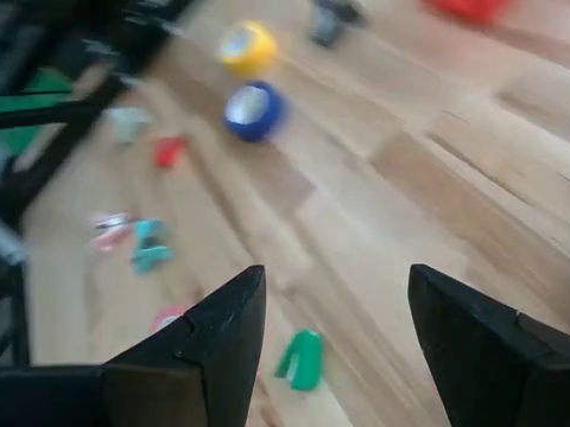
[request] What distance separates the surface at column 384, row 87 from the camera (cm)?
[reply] 33.1 centimeters
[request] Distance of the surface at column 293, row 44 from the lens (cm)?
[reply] 43.1 centimeters
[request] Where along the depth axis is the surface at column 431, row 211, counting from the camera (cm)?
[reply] 26.1 centimeters
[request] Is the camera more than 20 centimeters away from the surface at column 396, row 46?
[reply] yep
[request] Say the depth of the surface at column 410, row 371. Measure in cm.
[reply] 22.8 centimeters
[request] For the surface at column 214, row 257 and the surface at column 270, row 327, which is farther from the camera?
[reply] the surface at column 214, row 257
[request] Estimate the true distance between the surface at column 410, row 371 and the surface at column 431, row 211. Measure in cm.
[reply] 10.6 centimeters
